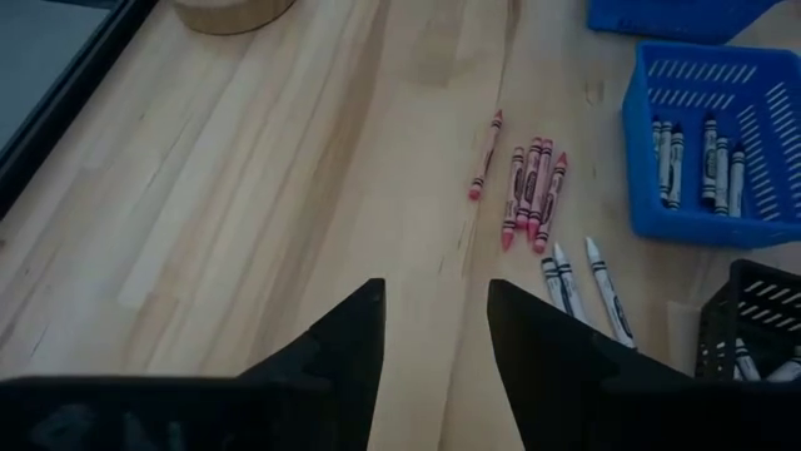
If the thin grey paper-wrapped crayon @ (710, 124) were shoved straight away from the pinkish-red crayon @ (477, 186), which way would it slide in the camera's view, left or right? right
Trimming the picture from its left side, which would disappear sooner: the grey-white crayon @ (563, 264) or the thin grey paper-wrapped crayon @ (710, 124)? the grey-white crayon
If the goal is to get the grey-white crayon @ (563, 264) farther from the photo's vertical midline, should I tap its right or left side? left
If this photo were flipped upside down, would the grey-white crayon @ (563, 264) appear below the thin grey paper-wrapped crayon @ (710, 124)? no
